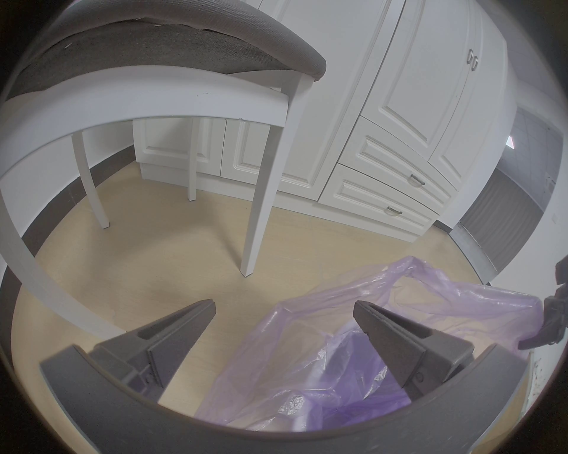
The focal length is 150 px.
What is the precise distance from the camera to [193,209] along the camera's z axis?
0.504 m

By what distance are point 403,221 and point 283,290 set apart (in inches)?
29.64

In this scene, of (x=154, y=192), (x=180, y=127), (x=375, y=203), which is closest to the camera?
(x=180, y=127)

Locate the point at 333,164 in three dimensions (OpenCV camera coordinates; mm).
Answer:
(182, -229, 521)

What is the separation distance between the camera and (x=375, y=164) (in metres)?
0.508

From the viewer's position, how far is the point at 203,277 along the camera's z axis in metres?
0.344

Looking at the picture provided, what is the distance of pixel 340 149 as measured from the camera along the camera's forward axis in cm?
48.1

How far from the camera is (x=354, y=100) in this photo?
367 millimetres

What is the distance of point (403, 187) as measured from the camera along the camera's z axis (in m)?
0.567

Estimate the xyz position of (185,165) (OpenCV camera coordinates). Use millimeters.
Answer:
(-380, -240, 508)

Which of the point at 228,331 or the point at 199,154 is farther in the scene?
the point at 199,154

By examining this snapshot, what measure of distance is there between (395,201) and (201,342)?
0.863 meters

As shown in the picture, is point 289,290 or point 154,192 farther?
point 154,192

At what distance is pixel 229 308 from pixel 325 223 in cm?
53.0

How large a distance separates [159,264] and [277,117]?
42.0 cm

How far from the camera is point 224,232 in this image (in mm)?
474

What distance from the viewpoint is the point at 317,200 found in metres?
0.631

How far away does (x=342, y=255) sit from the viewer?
0.560m

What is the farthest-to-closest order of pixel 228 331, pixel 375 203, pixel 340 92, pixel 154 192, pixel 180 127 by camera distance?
pixel 375 203 → pixel 154 192 → pixel 180 127 → pixel 340 92 → pixel 228 331

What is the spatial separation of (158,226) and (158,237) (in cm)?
5.1

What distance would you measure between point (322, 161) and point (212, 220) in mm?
439

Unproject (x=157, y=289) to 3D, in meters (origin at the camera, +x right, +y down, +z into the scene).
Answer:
(-0.293, 0.144, 0.279)

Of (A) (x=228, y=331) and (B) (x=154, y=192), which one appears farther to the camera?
(B) (x=154, y=192)
